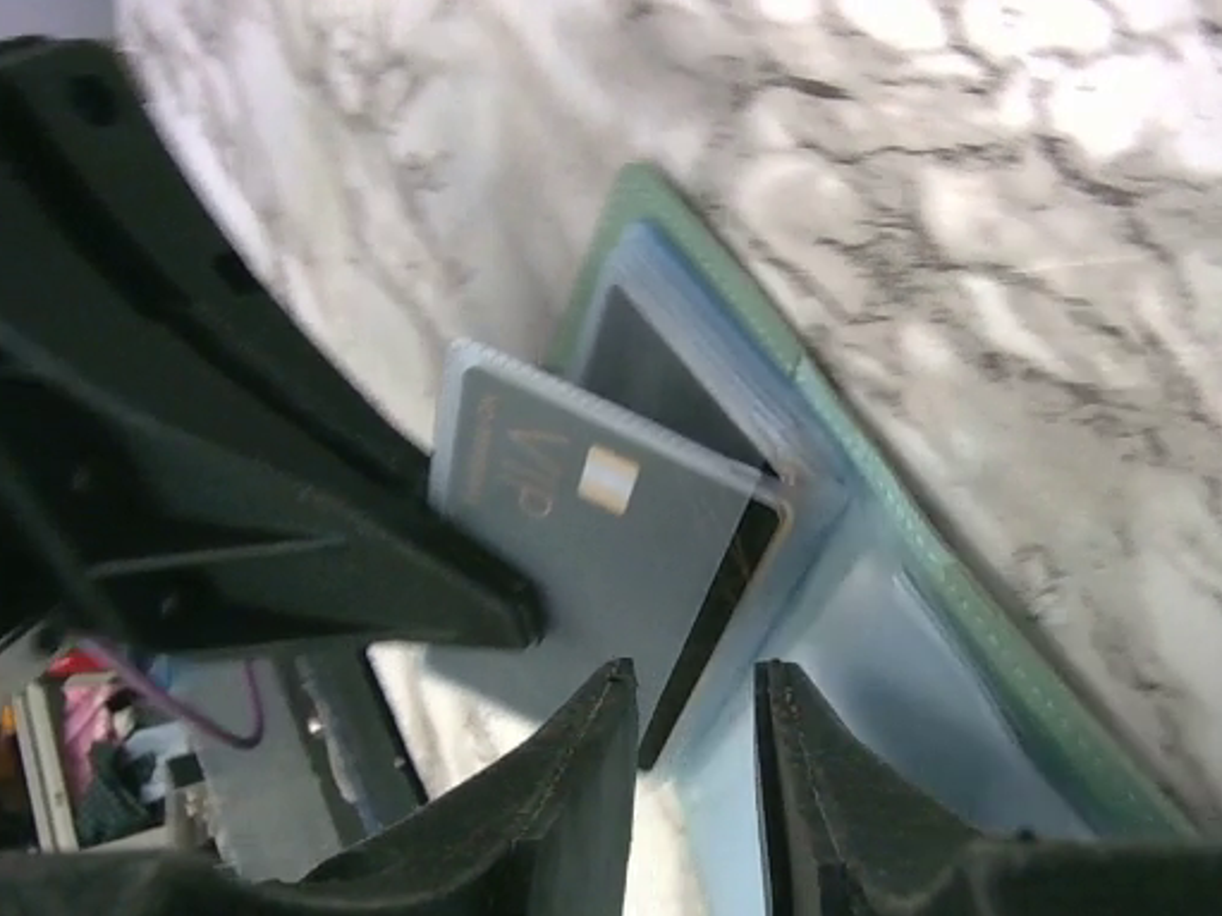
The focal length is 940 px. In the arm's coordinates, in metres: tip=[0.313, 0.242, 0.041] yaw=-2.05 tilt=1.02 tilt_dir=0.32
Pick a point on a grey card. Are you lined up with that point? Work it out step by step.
Grey card: pixel (637, 527)
Going straight down, the gripper lands at: (817, 645)
Offset right in the image ≈ -0.017 m
Offset up in the image ≈ 0.023 m
Image right, in the arm's axes = (cos(yaw), sin(yaw)) = (cos(-2.05), sin(-2.05)) = (-0.461, -0.887)
Image up, in the arm's axes = (-sin(yaw), cos(yaw)) = (0.887, -0.461)
Move = offset right * image right + offset up * image up = -0.017 * (-0.461, -0.887) + 0.023 * (0.887, -0.461) = (0.028, 0.004) m
New position = tip + move = (0.313, 0.242) + (0.028, 0.004) = (0.341, 0.246) m
Length of the move = sqrt(0.028^2 + 0.004^2) = 0.028 m
Lined up (within 0.02 m)? 0.028 >= 0.02, so no
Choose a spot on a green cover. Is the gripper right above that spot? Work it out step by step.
Green cover: pixel (1067, 737)
Going straight down, the gripper lands at: (817, 645)
Offset right in the image ≈ 0.047 m
Offset up in the image ≈ -0.002 m
Image right, in the arm's axes = (cos(yaw), sin(yaw)) = (cos(-2.05), sin(-2.05)) = (-0.461, -0.887)
Image up, in the arm's axes = (-sin(yaw), cos(yaw)) = (0.887, -0.461)
Move = offset right * image right + offset up * image up = 0.047 * (-0.461, -0.887) + (-0.002) * (0.887, -0.461) = (-0.023, -0.041) m
New position = tip + move = (0.313, 0.242) + (-0.023, -0.041) = (0.290, 0.201) m
Length of the move = sqrt((-0.023)^2 + (-0.041)^2) = 0.047 m
Lined up (within 0.02 m)? 0.047 >= 0.02, so no
